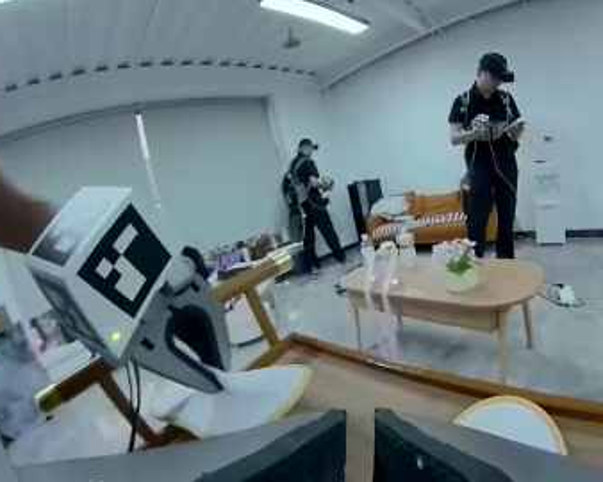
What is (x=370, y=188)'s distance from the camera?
378.1 cm

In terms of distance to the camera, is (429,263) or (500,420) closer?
(500,420)

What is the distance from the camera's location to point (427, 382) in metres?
0.23

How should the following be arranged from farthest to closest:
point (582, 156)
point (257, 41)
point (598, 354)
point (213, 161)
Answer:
1. point (213, 161)
2. point (257, 41)
3. point (582, 156)
4. point (598, 354)

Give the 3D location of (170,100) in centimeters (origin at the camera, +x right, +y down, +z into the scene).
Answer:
(-162.2, -170.4, 314.4)

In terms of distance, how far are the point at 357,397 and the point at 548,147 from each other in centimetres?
299.2

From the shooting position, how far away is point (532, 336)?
91.0 cm

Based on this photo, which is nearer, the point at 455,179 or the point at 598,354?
the point at 598,354

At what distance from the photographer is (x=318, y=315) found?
2233mm

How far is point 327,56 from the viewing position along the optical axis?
3.51 metres

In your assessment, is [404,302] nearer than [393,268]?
Yes

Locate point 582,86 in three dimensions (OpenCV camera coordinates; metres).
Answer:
(2.543, -1.660, 1.598)

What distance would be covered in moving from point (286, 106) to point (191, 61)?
139.5cm

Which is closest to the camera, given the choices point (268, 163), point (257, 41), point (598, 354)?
point (598, 354)

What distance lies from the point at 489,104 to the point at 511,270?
1.23 meters

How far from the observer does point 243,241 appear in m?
3.65

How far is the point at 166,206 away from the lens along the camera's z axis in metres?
3.17

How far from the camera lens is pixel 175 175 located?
127.14 inches

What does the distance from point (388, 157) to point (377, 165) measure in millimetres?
212

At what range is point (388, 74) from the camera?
10.788ft

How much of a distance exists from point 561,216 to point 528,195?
0.48m

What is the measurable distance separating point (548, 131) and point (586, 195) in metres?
0.77

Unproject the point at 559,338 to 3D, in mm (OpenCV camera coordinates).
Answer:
(1245, 445, 886)
